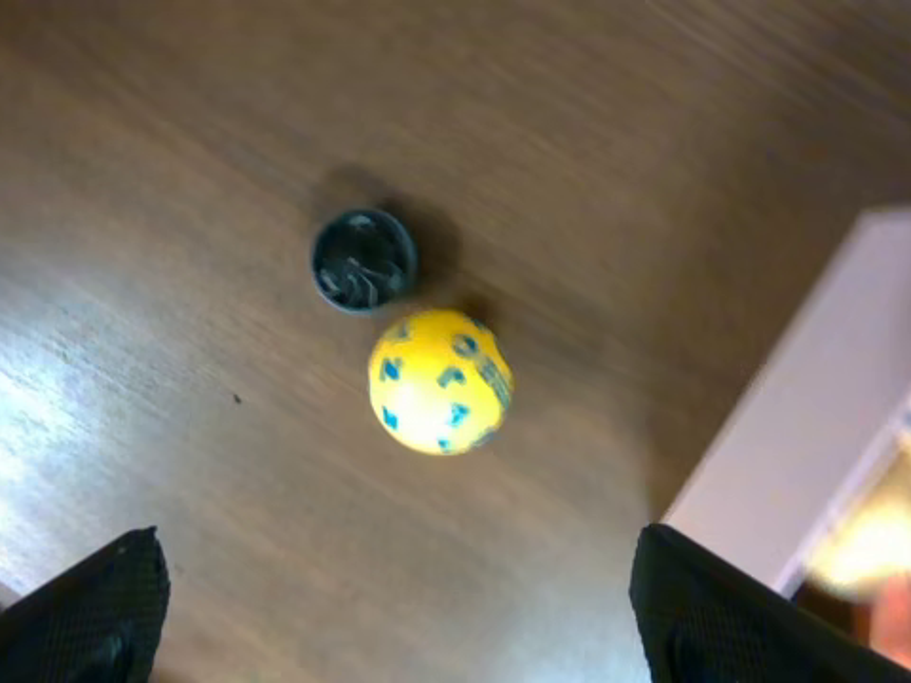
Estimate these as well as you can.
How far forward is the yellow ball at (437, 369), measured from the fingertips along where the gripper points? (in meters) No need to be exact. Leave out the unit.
0.16
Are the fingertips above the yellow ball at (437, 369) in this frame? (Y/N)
N
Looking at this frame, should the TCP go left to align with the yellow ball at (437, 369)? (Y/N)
N
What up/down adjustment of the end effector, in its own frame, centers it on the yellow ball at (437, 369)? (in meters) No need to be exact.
down 0.05
